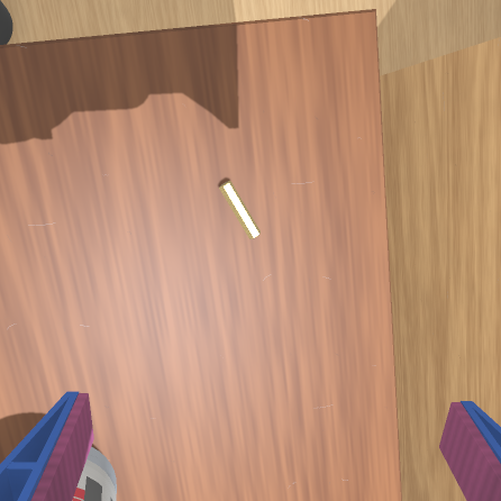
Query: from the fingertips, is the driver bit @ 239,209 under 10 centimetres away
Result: No
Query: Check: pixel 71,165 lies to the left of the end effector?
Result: Yes
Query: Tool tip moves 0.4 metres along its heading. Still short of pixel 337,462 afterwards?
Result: No
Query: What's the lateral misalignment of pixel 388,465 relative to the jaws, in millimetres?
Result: 108 millimetres to the right
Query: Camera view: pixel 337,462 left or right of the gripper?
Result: Right
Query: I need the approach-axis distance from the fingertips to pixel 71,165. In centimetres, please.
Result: 17.8 centimetres
